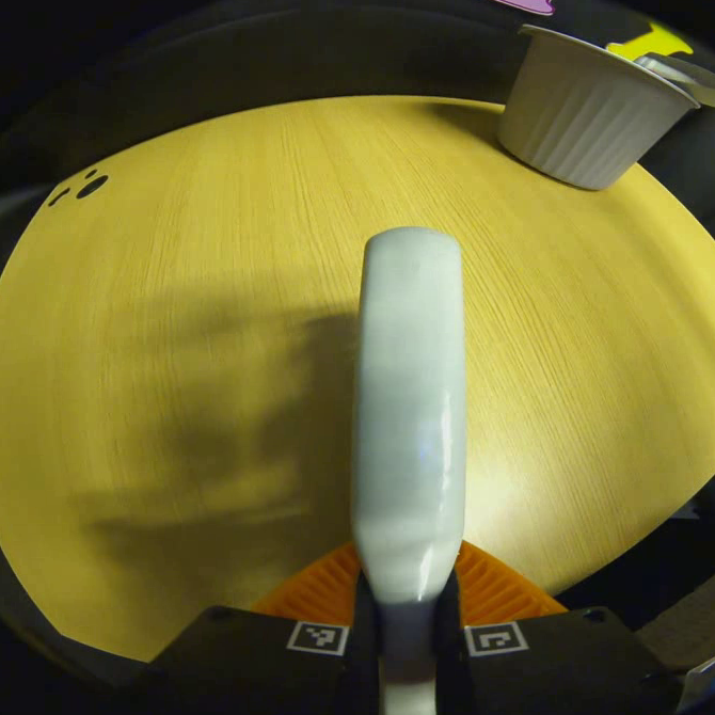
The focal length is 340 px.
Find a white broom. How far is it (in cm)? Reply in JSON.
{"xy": [410, 400], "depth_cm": 10.5}
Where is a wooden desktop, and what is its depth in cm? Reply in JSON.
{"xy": [201, 315], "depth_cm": 20.3}
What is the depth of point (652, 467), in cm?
22.0
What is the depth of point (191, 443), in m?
0.18
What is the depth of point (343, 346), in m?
0.21
